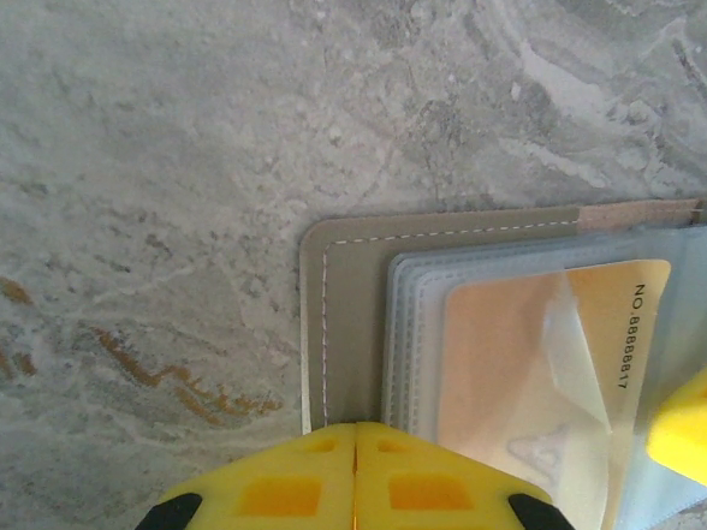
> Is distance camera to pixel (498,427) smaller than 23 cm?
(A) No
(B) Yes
(B) Yes
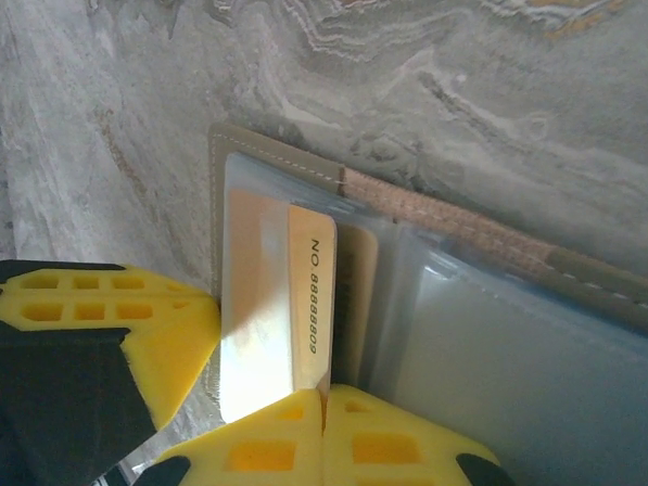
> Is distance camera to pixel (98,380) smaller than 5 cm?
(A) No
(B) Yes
(A) No
